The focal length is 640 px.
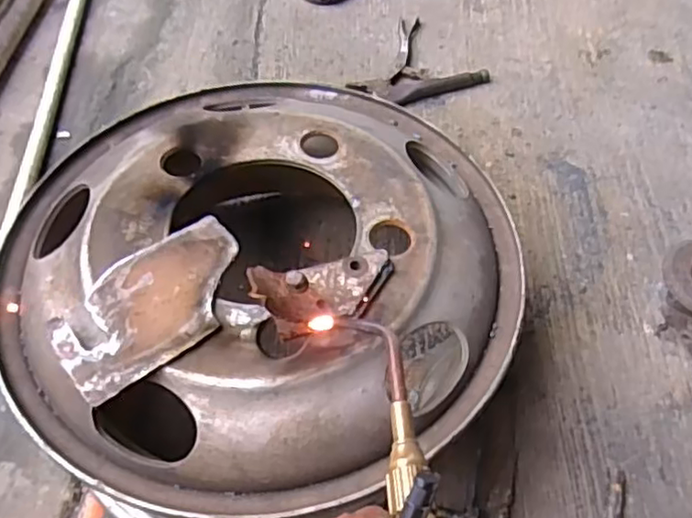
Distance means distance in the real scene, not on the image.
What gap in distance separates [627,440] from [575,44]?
645mm

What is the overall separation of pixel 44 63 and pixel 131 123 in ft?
1.359

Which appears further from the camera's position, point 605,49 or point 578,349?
point 605,49

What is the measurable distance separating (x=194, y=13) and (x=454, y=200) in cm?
66.3

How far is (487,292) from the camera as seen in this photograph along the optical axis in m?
0.525

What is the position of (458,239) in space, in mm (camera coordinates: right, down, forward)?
(95, -17, 537)

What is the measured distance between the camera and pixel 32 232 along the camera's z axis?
57.1 cm

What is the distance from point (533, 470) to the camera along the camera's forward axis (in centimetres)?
62.4

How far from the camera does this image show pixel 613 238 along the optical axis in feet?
2.554

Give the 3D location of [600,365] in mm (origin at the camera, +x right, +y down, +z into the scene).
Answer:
(278, 116, 684)

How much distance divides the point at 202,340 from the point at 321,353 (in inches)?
3.33

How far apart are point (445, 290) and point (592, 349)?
0.286m

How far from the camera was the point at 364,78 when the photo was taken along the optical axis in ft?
3.143

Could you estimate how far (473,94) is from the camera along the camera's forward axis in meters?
0.933

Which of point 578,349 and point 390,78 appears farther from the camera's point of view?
point 390,78

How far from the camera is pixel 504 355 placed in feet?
1.634

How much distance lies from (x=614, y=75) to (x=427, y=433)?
0.733 m

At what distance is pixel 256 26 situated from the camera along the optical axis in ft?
3.377

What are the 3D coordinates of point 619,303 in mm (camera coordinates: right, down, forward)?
(318, 52, 731)

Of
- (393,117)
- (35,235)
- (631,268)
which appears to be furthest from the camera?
(631,268)

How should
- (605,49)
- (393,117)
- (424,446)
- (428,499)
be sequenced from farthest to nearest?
(605,49) > (393,117) > (424,446) > (428,499)

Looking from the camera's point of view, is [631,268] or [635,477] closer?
[635,477]

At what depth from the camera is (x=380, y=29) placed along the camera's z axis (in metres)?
1.022
